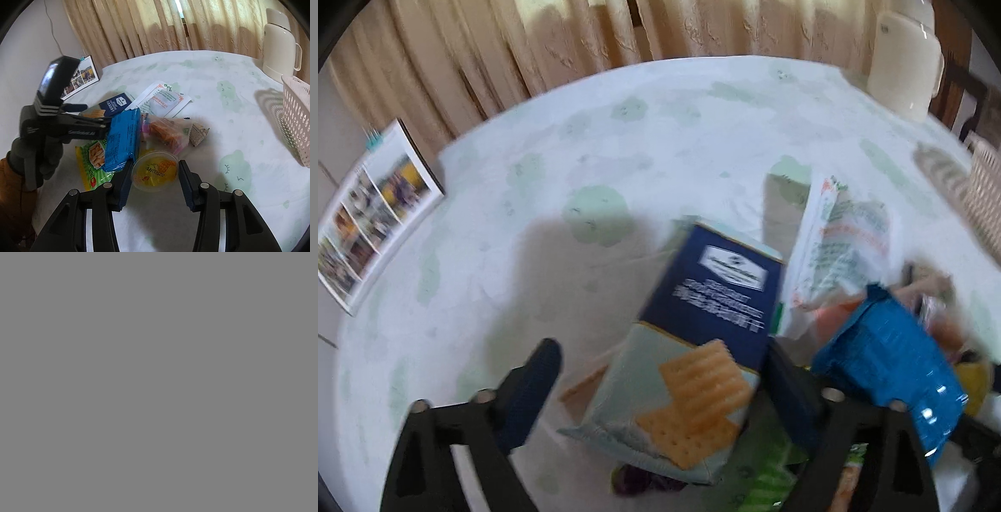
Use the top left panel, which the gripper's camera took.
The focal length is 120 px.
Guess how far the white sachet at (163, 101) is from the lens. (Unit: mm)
Around 187 millimeters.
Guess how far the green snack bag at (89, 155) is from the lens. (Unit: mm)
Around 157 millimeters.
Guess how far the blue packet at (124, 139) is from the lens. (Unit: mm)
Around 131 millimeters.
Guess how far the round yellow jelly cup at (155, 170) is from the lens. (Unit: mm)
Around 107 millimeters.
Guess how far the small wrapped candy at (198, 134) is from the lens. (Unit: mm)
Around 138 millimeters.
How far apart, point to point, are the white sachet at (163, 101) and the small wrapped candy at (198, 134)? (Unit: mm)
About 82 millimeters, straight-line.
